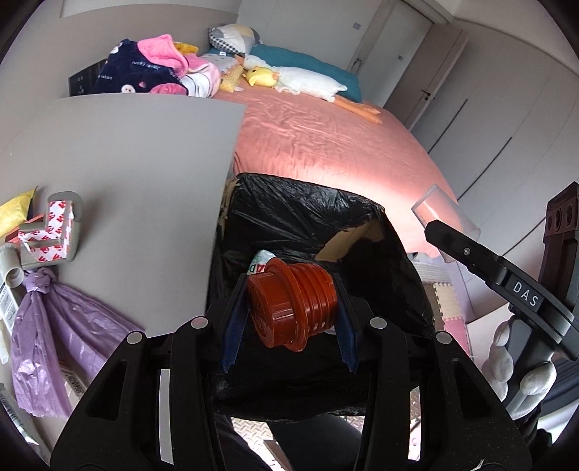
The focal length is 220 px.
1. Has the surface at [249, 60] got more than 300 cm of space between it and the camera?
No
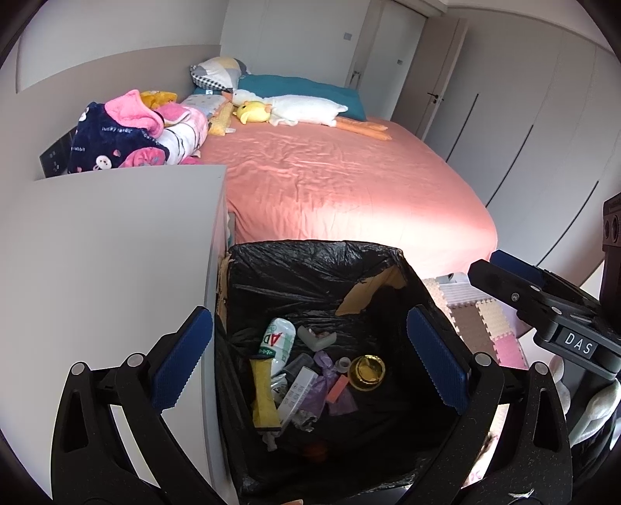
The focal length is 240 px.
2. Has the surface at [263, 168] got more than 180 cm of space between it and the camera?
No
